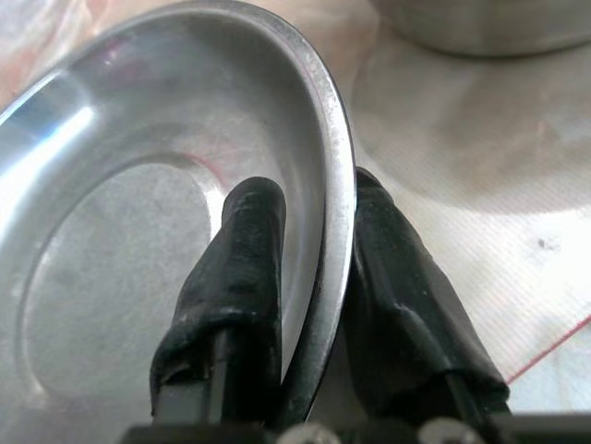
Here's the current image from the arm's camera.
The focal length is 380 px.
Relative to the point at (x=325, y=90), the point at (x=98, y=278) is further back by 5.1 cm.
Relative to the point at (x=117, y=401), the point at (x=339, y=26) is further back by 4.1 cm.
Relative to the point at (x=572, y=97), the point at (x=156, y=197) is further back by 4.1 cm.
